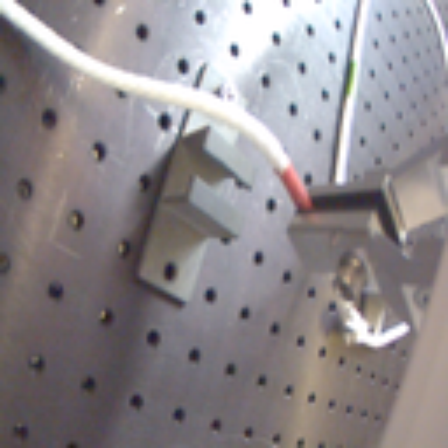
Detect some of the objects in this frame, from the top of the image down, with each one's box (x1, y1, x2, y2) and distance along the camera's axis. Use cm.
white cable: [0, 0, 290, 172], 12.0 cm
white cable: [332, 0, 371, 186], 24.0 cm
gray plastic bracket: [140, 70, 252, 304], 15.5 cm

